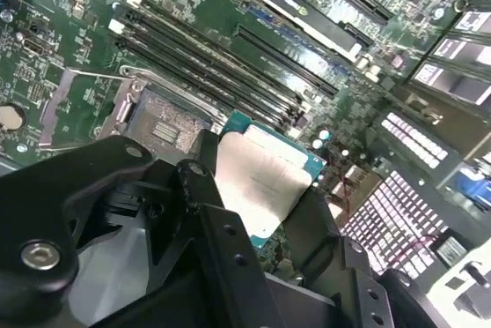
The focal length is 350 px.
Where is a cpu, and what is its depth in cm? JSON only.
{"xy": [262, 189], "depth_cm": 14.8}
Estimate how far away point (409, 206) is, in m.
0.236
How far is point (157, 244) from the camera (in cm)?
10.5
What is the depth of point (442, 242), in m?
0.185
